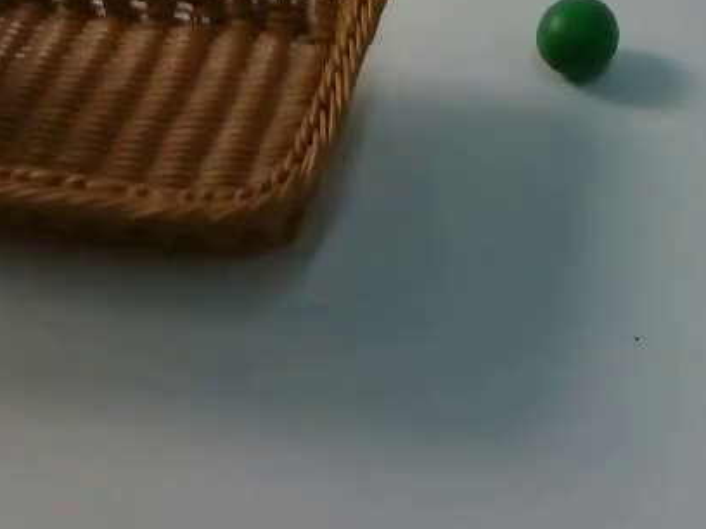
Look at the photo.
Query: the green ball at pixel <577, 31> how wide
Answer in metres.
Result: The real width of the green ball at pixel <577, 31> is roughly 0.042 metres.
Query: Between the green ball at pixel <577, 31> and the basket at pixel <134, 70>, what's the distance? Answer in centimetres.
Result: Measured point to point, the green ball at pixel <577, 31> and the basket at pixel <134, 70> are 24.1 centimetres apart.
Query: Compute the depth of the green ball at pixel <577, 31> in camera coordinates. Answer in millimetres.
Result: Measured from the camera, the green ball at pixel <577, 31> is 547 millimetres away.
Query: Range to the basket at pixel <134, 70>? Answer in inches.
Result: The estimated depth of the basket at pixel <134, 70> from the camera is 22.7 inches.
